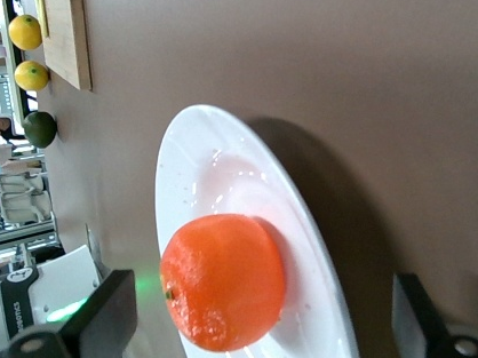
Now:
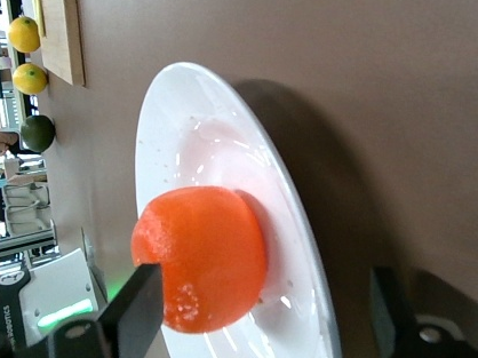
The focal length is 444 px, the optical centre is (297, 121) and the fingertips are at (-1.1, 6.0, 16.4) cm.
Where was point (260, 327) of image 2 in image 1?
[278, 344]
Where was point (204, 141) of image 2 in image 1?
[224, 171]
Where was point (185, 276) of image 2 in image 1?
[215, 303]
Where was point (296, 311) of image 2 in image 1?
[315, 331]
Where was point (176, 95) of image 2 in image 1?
[198, 131]
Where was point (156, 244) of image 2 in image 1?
[187, 274]
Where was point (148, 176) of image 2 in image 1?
[167, 197]
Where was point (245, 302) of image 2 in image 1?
[266, 323]
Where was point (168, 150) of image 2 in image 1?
[188, 175]
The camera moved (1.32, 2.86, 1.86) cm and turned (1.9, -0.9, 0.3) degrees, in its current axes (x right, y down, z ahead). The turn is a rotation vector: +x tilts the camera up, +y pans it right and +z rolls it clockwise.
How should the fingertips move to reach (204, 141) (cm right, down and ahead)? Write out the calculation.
Match in image 1: (224, 171)
Lens distortion: small
Without the rotation = (224, 171) rotated by (-1.9, 0.9, -0.3) degrees = (231, 186)
Parallax in y = 186 - 141 = 45 px
Pixels from centre = 186 - 121 = 65 px
Depth = (focal length * move down - pixels from centre * move ahead) / parallax = (444 * 2.86 - 65 * 1.86) / 45 = (1269.84 - 120.9) / 45 = 1148.94 / 45 = 25.5 cm
Right of the camera = (x - centre x) * depth / focal length = (204 - 297) * 25.5 / 444 = -5.3 cm
Down from the camera = (y - centre y) * depth / focal length = (141 - 121) * 25.5 / 444 = 1.1 cm
From the fingertips = (right, down, depth) - fingertips = (-5.3, 1.1, 25.5) - (-1.1, 6.0, 16.4) = (-4.2, -4.9, 9.1) cm
Is that point where the fingertips would close? no
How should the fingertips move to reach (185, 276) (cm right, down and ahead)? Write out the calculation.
Match in image 1: (215, 303)
Lens distortion: small
Without the rotation = (215, 303) rotated by (-1.9, 0.9, -0.3) degrees = (222, 320)
Parallax in y = 320 - 276 = 44 px
Pixels from centre = 320 - 121 = 199 px
Depth = (focal length * move down - pixels from centre * move ahead) / parallax = (444 * 2.86 - 199 * 1.86) / 44 = (1269.84 - 370.14) / 44 = 899.7 / 44 = 20.4 cm
Right of the camera = (x - centre x) * depth / focal length = (185 - 297) * 20.4 / 444 = -5.1 cm
Down from the camera = (y - centre y) * depth / focal length = (276 - 121) * 20.4 / 444 = 7.1 cm
From the fingertips = (right, down, depth) - fingertips = (-5.1, 7.1, 20.4) - (-1.1, 6.0, 16.4) = (-4.0, 1.1, 4.0) cm
Is that point where the fingertips would close? no
